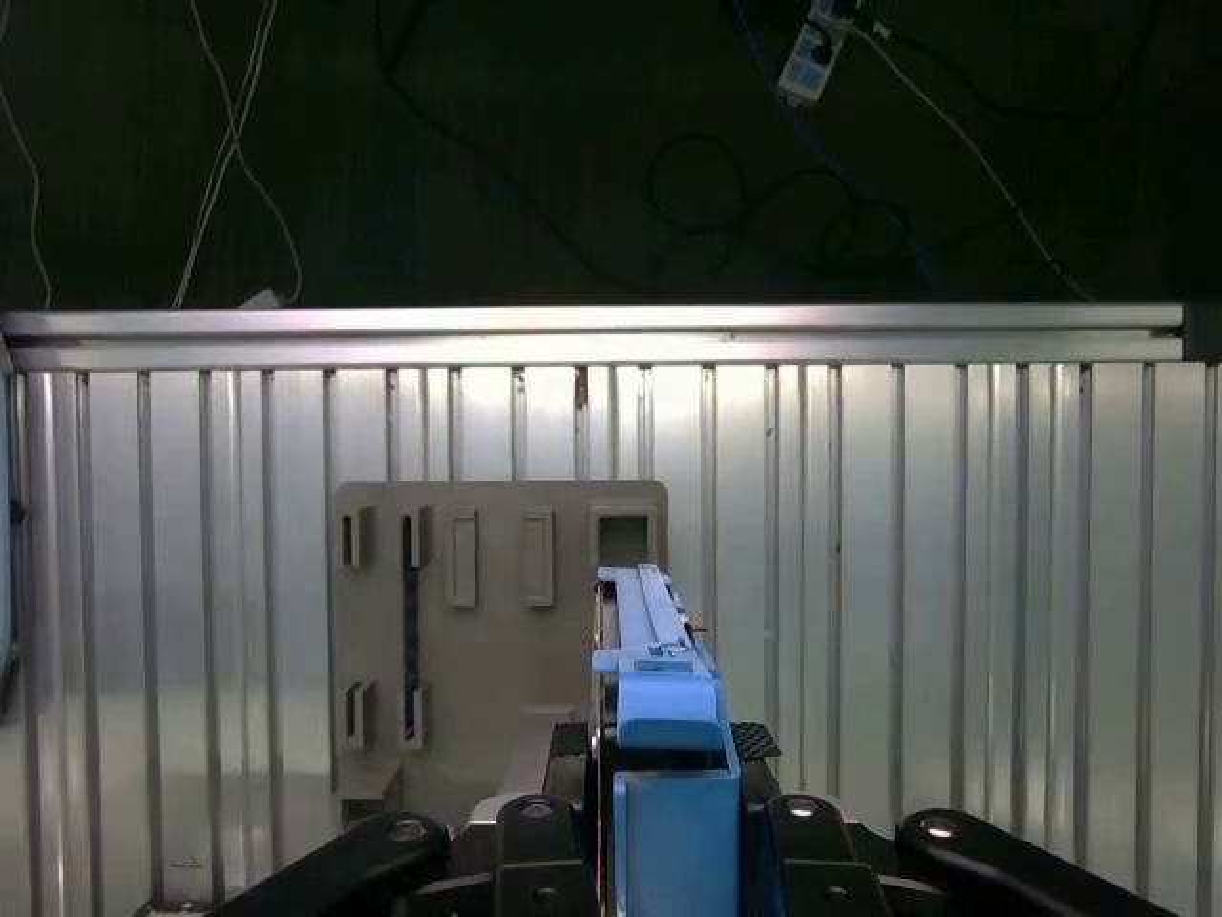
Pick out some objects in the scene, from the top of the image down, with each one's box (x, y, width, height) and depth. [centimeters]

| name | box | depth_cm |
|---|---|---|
| white cable | [172, 0, 130, 309] | 130.7 |
| black cable | [890, 0, 273, 122] | 128.3 |
| white power strip | [777, 0, 75, 107] | 126.8 |
| black cable | [374, 0, 273, 294] | 129.1 |
| black cable | [645, 134, 266, 147] | 129.3 |

